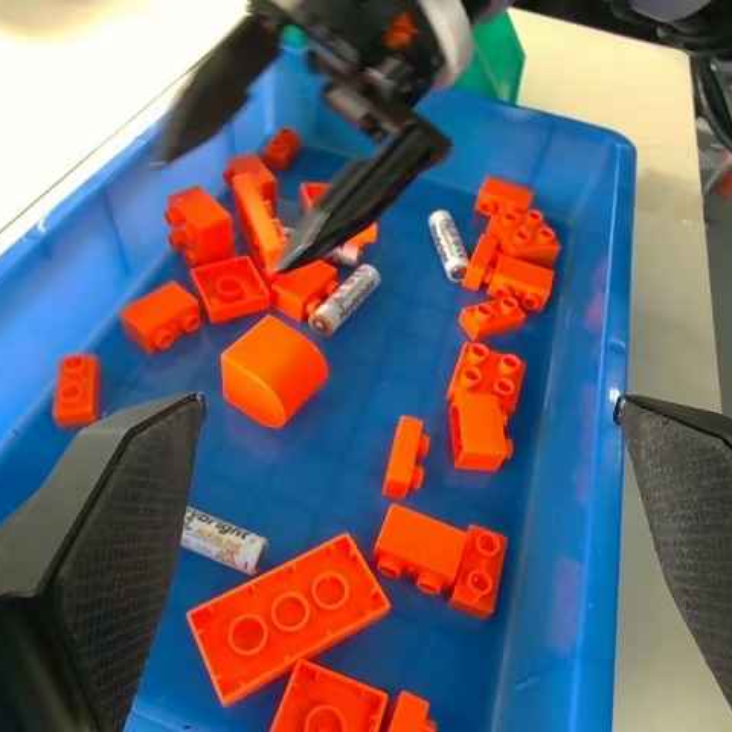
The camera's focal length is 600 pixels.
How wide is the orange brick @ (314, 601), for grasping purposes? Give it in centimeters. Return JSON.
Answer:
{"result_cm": 2.9}
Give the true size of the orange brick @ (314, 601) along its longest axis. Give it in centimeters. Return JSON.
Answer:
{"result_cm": 5.8}
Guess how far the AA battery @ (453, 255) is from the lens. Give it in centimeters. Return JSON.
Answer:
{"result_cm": 30.6}
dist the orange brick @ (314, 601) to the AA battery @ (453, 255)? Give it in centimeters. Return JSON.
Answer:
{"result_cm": 18.6}
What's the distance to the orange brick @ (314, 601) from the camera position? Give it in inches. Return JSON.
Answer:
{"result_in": 7.6}
